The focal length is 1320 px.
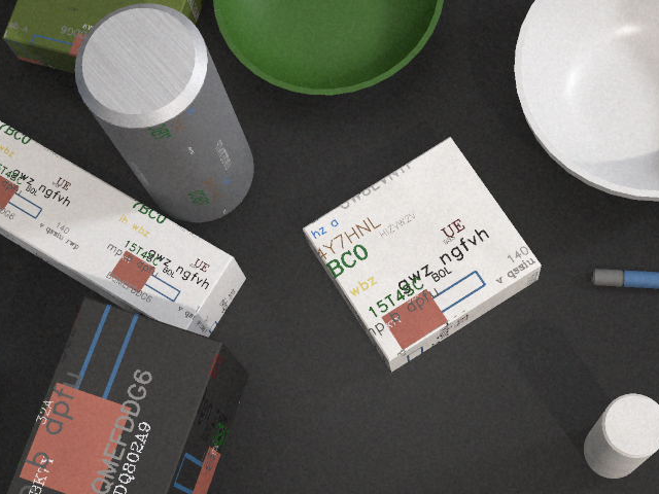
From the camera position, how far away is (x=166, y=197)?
59.5 centimetres

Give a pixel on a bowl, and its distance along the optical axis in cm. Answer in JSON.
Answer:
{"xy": [637, 92], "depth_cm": 62.8}

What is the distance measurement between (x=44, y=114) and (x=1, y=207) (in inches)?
2.86

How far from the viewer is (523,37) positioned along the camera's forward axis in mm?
594

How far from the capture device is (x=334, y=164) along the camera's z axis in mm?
636

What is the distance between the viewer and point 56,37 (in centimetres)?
63.8

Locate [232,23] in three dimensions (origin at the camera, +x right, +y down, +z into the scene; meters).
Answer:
(-0.047, -0.109, 0.641)

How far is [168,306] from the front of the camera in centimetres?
58.2

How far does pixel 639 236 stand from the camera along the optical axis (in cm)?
61.2

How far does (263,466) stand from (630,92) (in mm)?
247

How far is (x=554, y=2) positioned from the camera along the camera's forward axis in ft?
2.000

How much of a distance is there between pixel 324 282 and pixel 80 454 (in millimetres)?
149

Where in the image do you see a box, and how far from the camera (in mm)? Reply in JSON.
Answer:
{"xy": [53, 207], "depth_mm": 600}

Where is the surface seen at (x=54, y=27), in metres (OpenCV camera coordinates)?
(-0.134, -0.107, 0.639)

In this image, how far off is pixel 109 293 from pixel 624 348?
23.4 centimetres

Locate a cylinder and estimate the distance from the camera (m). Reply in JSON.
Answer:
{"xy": [625, 435], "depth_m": 0.512}

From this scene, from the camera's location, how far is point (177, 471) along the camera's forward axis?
0.530m
